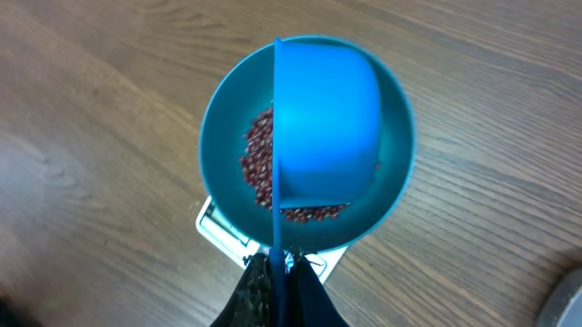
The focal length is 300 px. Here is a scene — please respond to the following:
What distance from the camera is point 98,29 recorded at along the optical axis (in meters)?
0.426

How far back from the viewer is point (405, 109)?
20.6 centimetres

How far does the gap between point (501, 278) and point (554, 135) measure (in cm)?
13.9

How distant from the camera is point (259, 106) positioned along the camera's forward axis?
290 millimetres

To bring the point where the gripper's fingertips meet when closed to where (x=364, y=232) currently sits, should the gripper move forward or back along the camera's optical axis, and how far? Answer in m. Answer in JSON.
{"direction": "forward", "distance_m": 0.109}

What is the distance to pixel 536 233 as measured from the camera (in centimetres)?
26.3

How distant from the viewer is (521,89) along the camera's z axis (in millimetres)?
278

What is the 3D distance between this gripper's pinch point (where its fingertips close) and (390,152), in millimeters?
178

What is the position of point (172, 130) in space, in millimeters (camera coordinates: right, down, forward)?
(-148, -40, 374)

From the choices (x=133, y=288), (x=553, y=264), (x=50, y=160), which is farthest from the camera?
(x=50, y=160)

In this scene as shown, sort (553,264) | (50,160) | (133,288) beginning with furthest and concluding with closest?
1. (50,160)
2. (133,288)
3. (553,264)

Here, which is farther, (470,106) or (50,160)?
(50,160)

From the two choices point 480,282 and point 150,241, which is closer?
point 480,282

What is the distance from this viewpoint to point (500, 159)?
0.908 ft

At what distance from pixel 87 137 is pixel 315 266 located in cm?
35.6

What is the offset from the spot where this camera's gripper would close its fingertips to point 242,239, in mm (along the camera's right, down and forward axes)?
(-49, 48, 222)

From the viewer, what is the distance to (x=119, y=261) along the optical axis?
1.228ft

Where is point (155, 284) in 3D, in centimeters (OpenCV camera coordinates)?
(-16.1, 15.0, 35.7)

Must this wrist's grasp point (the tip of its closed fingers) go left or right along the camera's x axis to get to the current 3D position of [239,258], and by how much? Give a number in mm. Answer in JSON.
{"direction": "left", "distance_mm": 52}

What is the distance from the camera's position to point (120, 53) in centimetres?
41.0

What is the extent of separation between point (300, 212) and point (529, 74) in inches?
10.01

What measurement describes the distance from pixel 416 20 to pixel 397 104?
15.5 centimetres

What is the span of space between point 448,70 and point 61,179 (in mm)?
512

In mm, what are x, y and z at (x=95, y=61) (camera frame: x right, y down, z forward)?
(-277, -145, 420)

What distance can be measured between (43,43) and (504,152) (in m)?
0.634

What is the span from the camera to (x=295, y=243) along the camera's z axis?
23.2cm
